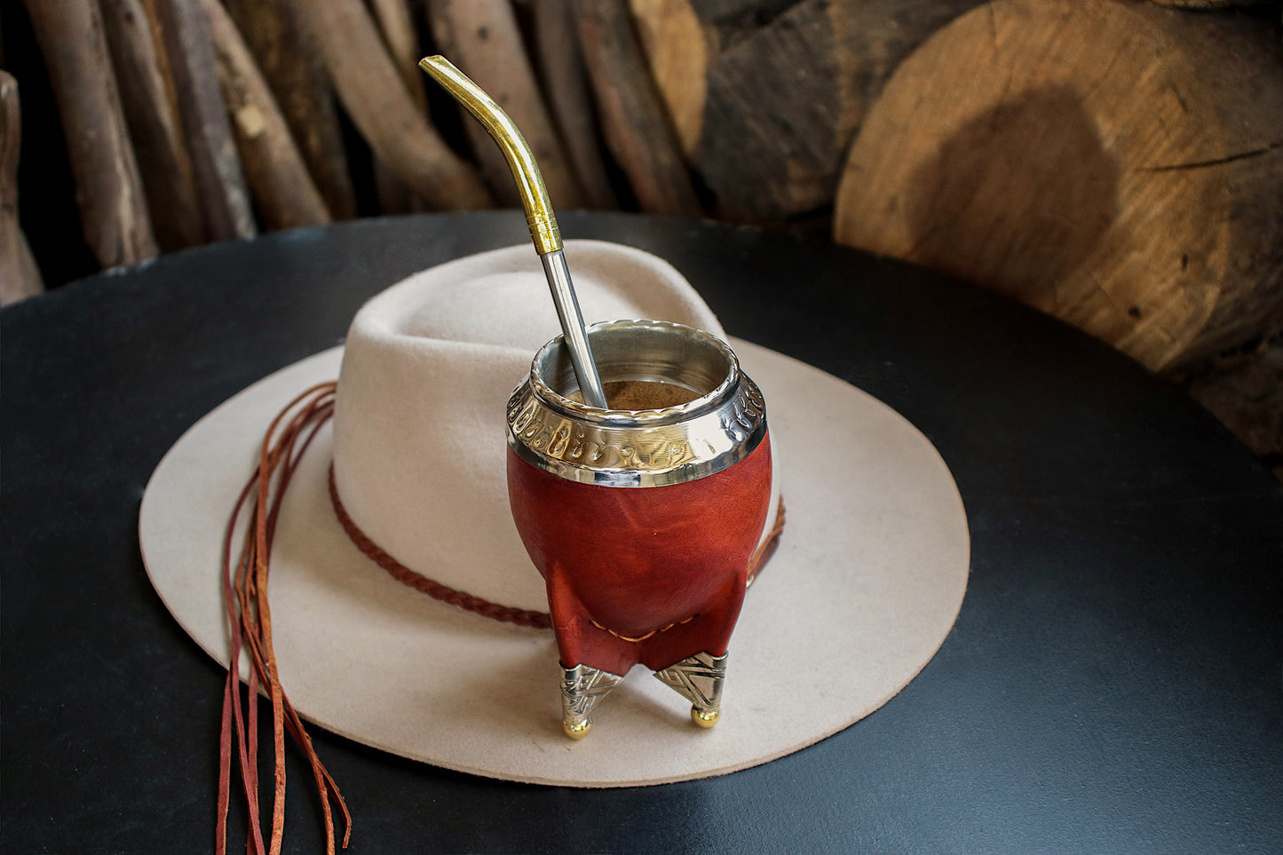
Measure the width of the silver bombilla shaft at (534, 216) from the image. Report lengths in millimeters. 10 millimeters
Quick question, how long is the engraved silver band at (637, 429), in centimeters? 9.0 centimeters
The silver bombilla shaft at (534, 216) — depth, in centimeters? 47.5 centimeters
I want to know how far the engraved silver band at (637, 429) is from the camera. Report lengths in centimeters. 44.6 centimeters
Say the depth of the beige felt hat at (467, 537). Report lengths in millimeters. 575 millimeters
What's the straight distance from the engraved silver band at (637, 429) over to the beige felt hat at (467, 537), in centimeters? 15.8 centimeters
